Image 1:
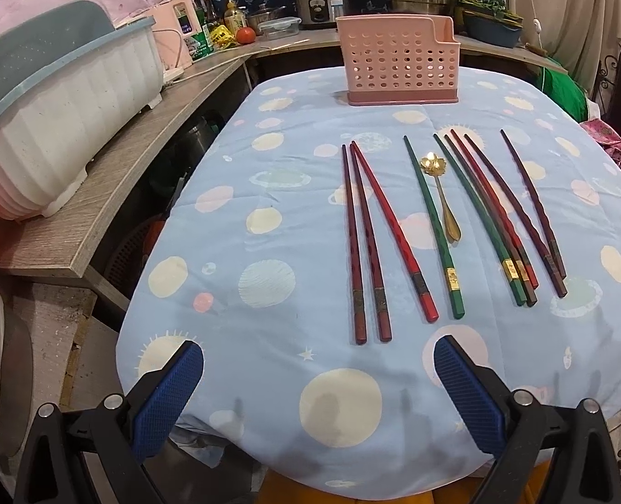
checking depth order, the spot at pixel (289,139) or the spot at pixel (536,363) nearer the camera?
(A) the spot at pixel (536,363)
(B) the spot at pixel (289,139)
A
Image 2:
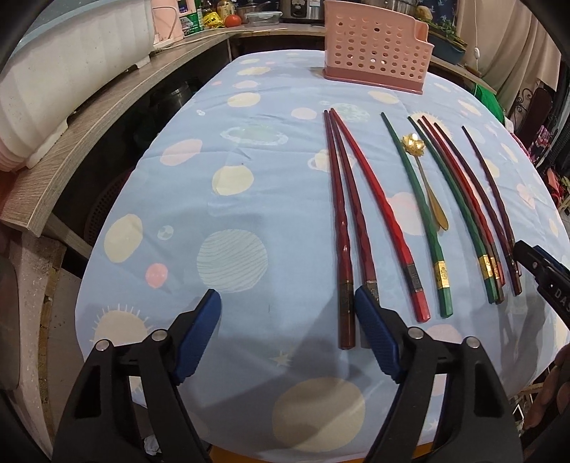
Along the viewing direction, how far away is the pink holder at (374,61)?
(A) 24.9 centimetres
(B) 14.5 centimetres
A
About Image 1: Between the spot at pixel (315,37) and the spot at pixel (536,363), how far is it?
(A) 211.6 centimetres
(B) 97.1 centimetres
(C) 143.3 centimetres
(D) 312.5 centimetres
B
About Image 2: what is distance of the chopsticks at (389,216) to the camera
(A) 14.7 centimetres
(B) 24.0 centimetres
A
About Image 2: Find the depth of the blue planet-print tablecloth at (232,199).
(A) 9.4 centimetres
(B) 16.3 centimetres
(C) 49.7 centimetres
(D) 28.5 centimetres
B
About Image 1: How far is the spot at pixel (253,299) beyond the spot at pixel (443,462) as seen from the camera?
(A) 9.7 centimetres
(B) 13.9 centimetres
A
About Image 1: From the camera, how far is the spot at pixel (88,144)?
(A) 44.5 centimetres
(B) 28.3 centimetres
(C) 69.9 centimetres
B
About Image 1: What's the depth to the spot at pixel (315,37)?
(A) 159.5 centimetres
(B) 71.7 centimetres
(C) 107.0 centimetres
B
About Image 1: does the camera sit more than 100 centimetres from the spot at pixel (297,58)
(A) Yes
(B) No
B
